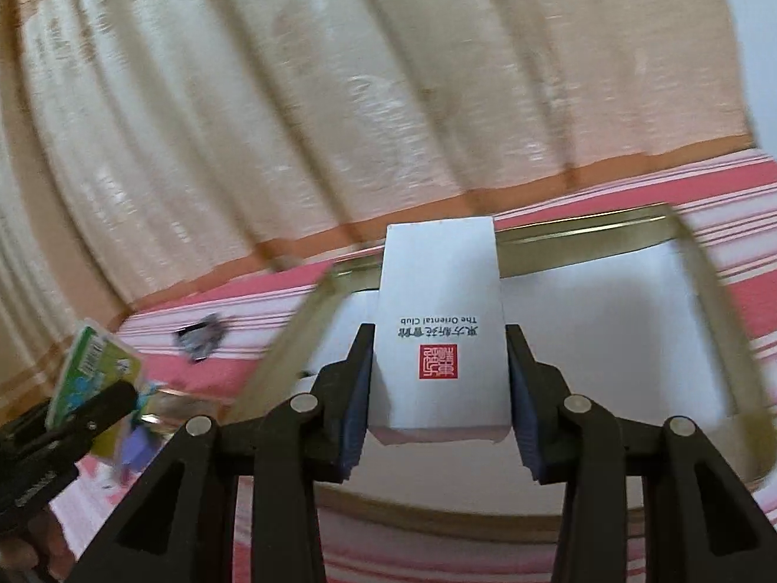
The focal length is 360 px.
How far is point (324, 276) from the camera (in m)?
0.305
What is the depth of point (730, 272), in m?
0.205
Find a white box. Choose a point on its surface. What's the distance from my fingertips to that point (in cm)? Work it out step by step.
Where the fingertips would meet: pixel (440, 339), depth ≈ 12.9 cm
White box: pixel (441, 362), depth ≈ 10.1 cm
Forward = object depth − fingertip depth = 10.1 − 12.9 = -2.8 cm
Right of the fingertips ≈ 0.0 cm
Down from the fingertips ≈ -0.1 cm
Straight-line distance = √(forward² + right² + down²) = √((-2.8)² + 0.0² + (-0.1)²) = 2.8 cm
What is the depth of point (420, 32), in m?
0.320
